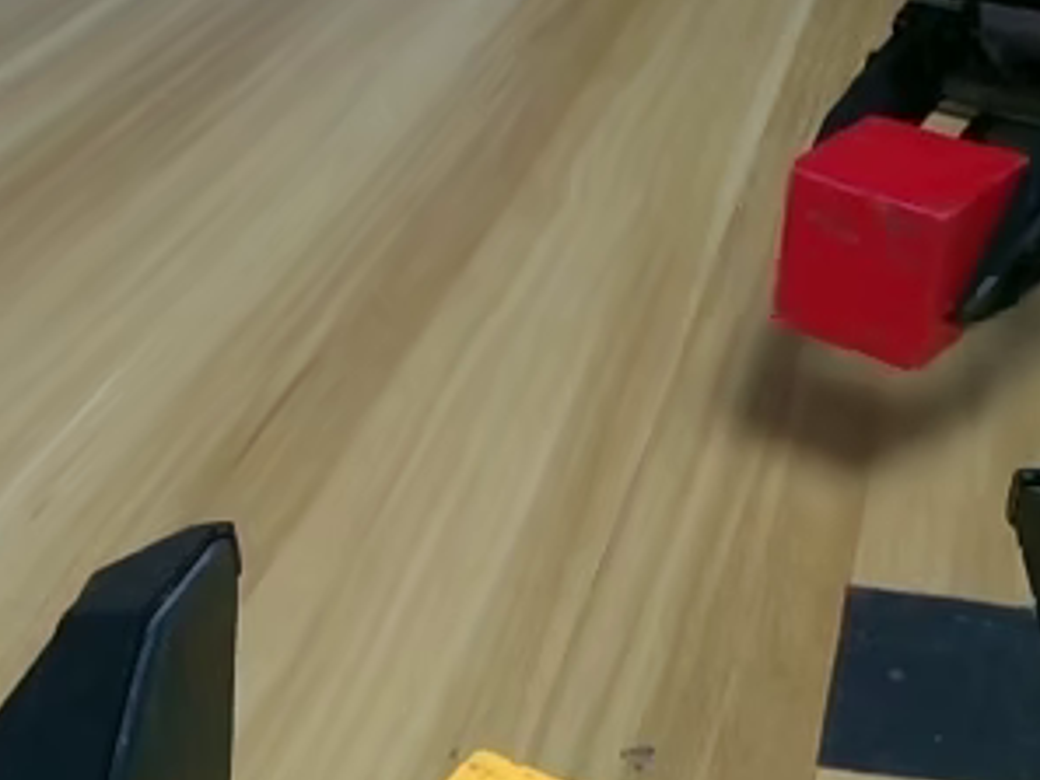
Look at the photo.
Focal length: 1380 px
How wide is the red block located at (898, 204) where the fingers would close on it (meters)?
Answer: roughly 0.043 m
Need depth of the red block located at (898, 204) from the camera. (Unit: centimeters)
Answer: It's roughly 29.6 cm from the lens.
